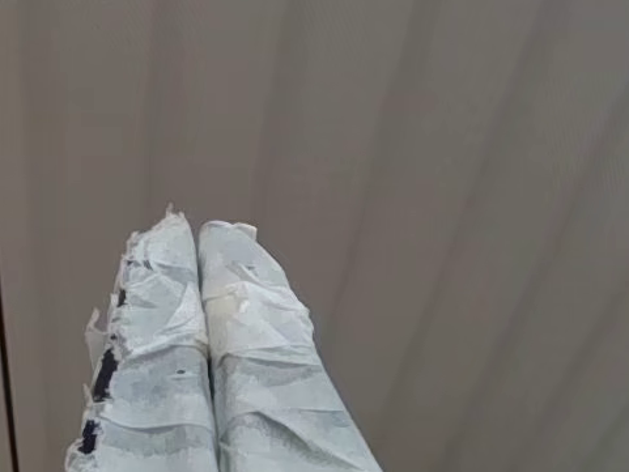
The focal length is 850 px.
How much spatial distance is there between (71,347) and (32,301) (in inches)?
1.31

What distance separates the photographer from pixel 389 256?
0.375 meters

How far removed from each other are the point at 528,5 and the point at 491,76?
0.027 m

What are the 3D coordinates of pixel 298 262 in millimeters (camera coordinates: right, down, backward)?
(-8, 11, -362)

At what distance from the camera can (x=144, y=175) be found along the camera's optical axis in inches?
12.35

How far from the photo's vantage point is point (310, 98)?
0.312 meters

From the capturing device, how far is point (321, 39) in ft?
0.975

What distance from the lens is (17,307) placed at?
0.340m

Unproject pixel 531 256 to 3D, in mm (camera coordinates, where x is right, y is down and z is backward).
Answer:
(91, 10, -397)

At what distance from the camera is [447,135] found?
0.339 meters

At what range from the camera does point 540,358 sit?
447mm

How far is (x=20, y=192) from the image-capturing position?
303mm

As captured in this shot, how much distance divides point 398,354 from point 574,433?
142mm

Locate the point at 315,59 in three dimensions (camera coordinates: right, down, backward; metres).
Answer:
(-0.001, -0.060, -0.302)

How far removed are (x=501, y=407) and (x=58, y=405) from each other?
0.761ft

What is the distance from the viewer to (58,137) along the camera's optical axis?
0.961 feet
